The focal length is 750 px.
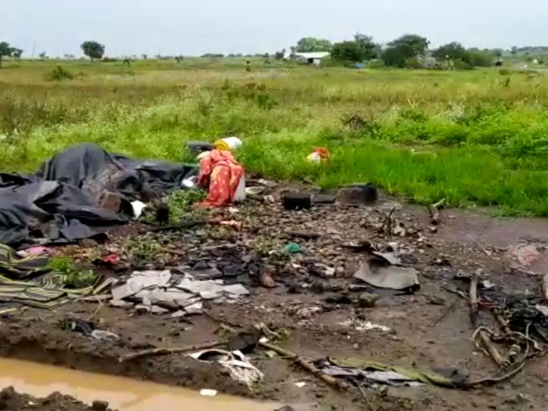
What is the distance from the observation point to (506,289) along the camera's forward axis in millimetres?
5718

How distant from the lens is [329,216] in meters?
7.60

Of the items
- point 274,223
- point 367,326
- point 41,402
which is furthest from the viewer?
point 274,223

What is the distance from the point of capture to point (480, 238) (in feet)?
23.2

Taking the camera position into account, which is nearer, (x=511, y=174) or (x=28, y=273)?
(x=28, y=273)

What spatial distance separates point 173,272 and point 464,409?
8.60 feet

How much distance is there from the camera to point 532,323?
16.2ft

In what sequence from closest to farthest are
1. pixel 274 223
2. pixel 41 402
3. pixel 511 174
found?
pixel 41 402 < pixel 274 223 < pixel 511 174

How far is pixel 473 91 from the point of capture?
63.0 ft

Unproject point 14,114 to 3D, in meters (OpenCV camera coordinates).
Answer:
(-4.75, -1.66, 13.65)

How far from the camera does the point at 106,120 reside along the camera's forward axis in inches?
528

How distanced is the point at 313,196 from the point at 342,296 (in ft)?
10.6

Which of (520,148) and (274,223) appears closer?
(274,223)

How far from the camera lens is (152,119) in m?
13.2

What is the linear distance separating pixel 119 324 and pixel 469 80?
23973 mm

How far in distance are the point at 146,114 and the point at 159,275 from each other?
8421 mm

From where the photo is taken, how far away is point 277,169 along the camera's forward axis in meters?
9.65

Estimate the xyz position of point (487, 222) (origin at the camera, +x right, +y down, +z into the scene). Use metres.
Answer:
(2.16, 0.17, 7.65)

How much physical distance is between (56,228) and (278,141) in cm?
528

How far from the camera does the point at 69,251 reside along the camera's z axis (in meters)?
6.21

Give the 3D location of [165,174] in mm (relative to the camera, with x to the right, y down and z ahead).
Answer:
(-1256, -361, 8633)

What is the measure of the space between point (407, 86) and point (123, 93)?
324 inches

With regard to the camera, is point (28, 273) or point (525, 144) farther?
point (525, 144)
